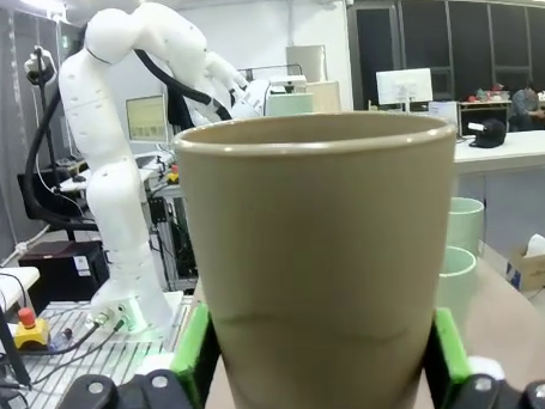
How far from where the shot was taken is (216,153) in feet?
0.281

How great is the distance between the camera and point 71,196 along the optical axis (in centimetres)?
257.4

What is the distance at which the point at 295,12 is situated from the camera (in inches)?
223.70

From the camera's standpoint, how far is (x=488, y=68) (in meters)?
6.040

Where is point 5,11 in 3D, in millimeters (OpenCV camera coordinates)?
(-2742, -1928, 3486)

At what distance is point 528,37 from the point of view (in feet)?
18.205

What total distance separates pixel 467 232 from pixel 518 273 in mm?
1821

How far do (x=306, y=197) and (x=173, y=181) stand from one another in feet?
7.884

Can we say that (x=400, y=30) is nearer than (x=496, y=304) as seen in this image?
No

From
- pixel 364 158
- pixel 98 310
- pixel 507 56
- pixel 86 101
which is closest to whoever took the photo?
pixel 364 158

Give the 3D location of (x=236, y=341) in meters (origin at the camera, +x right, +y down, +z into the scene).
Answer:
(-0.009, 0.035, 0.106)

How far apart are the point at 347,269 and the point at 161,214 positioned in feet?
8.014

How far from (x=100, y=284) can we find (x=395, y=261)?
227.9cm

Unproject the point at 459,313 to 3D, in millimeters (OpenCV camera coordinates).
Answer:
(233, 139, 494)

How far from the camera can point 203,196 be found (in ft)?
0.306

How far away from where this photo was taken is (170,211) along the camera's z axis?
8.266ft

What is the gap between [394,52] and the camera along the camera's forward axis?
19.516ft

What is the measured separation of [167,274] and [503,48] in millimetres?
6063

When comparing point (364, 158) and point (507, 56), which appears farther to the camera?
point (507, 56)

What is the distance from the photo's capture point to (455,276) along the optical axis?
0.469m

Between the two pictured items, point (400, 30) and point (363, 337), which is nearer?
point (363, 337)

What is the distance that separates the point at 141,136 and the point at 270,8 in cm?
346.6

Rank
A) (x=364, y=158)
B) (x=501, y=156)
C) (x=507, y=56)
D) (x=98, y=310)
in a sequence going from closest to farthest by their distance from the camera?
(x=364, y=158), (x=98, y=310), (x=501, y=156), (x=507, y=56)
